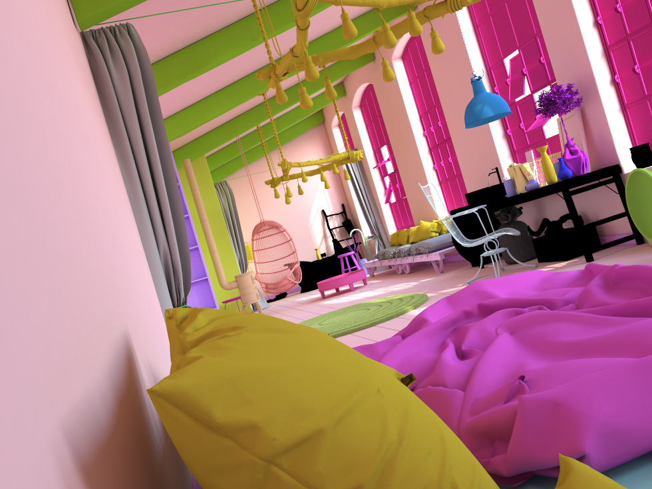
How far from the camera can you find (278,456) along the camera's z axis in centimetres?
88

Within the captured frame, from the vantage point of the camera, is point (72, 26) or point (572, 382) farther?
point (72, 26)

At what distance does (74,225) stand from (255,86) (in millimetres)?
7005

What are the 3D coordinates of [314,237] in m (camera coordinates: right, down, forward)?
(-0.29, -0.16, 14.50)

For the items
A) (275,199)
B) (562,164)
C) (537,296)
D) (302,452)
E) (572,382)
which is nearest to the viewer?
(302,452)

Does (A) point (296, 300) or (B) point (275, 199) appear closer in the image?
(A) point (296, 300)

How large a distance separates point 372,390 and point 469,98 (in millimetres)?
7586

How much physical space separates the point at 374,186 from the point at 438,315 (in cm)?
1008

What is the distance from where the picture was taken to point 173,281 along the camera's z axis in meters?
3.99

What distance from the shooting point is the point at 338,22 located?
8.18m

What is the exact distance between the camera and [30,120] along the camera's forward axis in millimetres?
1237

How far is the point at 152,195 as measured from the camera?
13.1 feet

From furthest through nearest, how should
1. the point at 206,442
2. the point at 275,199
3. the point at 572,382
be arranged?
the point at 275,199 > the point at 572,382 > the point at 206,442

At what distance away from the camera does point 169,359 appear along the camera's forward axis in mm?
3168

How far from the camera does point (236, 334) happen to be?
1.07 meters

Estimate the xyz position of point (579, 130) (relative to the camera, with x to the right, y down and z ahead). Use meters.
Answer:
(2.60, -1.17, 6.05)

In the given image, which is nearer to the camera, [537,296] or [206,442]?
[206,442]

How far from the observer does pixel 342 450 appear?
0.93 meters

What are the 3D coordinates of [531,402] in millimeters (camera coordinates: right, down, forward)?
(447, 342, 1278)

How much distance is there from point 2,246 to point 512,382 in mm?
1156

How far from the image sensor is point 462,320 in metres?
2.39

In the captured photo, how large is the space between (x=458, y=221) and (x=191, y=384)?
751 cm

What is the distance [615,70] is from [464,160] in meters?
3.02
